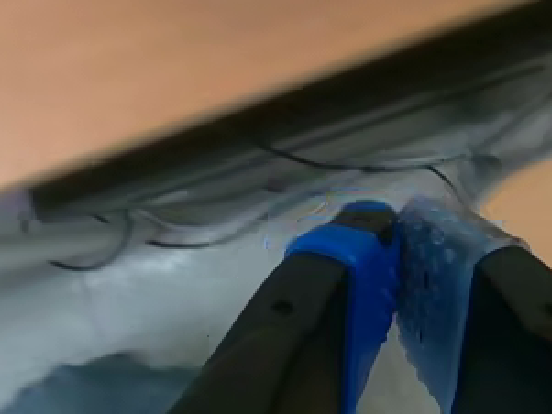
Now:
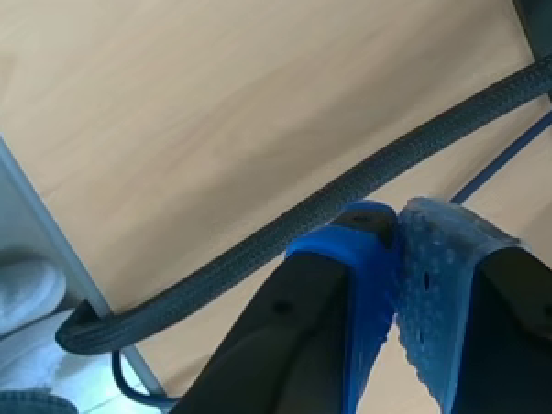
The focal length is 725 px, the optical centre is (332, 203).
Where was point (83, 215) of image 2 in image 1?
hidden
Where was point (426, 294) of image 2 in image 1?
on the gripper
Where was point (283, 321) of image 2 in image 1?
on the gripper
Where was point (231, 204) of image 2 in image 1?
out of view
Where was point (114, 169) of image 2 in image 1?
out of view
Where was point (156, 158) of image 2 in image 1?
out of view
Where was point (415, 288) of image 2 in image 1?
on the gripper
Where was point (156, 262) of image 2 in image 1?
out of view
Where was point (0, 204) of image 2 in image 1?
hidden
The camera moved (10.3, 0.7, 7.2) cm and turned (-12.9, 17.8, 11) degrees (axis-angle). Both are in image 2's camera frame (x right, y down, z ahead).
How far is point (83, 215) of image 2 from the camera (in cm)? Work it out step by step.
Same point in image 1: hidden, so can't triangulate
Depth: about 32.3 cm
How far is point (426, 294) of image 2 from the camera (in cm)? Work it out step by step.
Same point in image 1: it moves with the camera, so can't triangulate
Depth: about 11.6 cm
